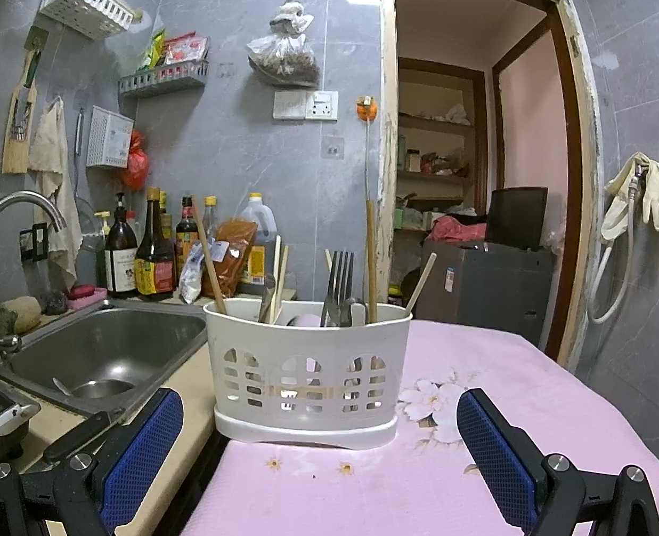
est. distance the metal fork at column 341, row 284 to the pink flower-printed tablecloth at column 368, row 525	0.193 m
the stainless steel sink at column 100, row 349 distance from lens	0.582 m
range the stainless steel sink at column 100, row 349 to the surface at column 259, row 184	0.577 m
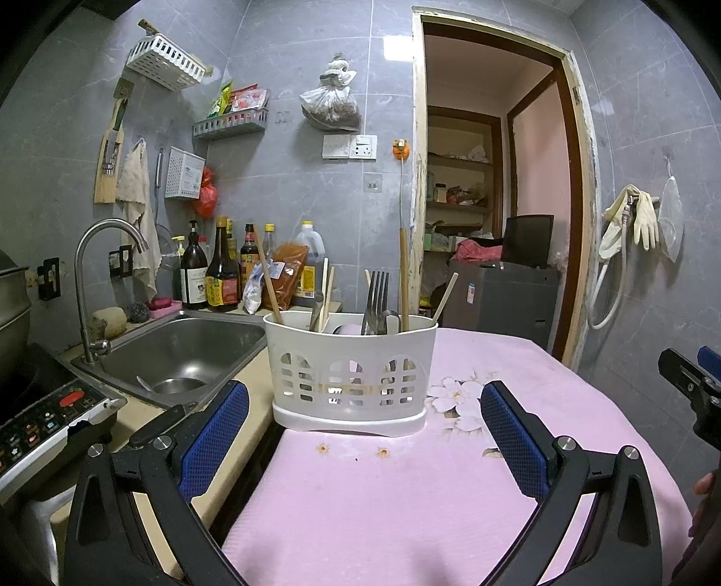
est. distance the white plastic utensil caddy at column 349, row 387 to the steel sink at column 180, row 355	0.586 m
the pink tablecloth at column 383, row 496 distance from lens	0.203 m
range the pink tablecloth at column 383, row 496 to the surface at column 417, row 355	0.144 m
